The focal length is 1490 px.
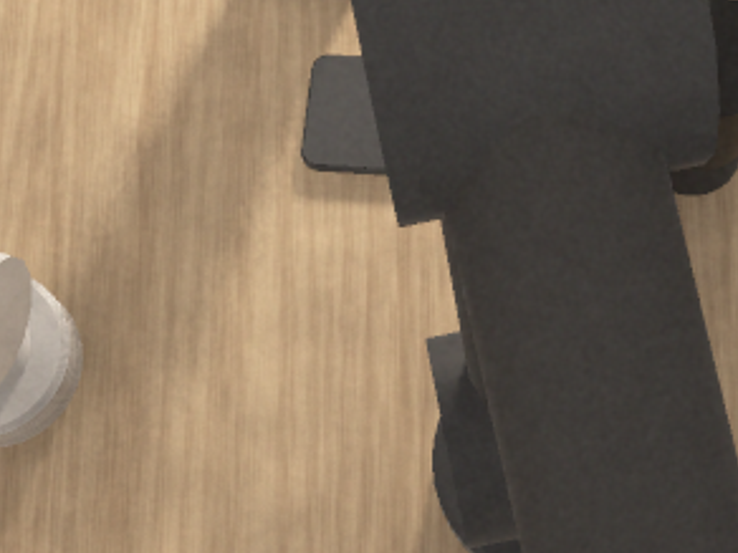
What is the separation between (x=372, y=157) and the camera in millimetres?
923

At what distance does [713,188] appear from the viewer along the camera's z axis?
0.897 m

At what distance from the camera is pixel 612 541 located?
0.487 m

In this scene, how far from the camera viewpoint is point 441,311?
2.941 feet

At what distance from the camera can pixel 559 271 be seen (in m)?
0.499

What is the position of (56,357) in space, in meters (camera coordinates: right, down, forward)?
(-0.182, 0.047, 0.875)

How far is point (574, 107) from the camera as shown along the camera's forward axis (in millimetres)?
506

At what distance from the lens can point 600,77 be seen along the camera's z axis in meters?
0.501

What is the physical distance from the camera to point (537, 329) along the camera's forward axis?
19.76 inches

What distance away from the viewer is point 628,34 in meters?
0.498

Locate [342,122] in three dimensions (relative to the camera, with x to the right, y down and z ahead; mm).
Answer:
(-16, -95, 933)

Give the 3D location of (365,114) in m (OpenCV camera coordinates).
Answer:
(-0.002, -0.100, 0.933)
